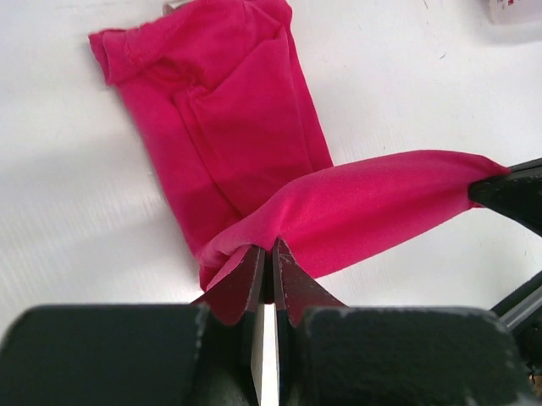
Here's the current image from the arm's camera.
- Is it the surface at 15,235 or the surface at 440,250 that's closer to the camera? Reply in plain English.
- That's the surface at 15,235.
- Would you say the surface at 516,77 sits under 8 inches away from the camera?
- nope
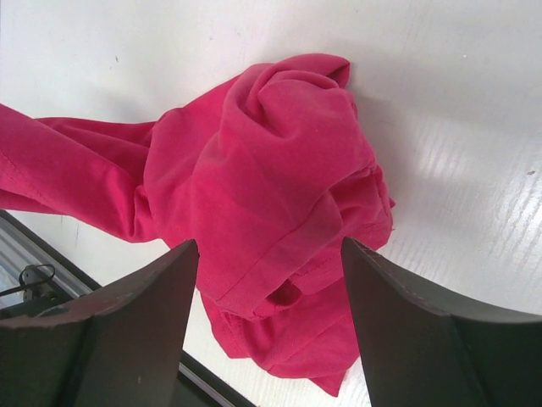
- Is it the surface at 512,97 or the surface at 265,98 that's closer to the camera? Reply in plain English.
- That's the surface at 265,98.
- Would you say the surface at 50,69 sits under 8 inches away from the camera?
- nope
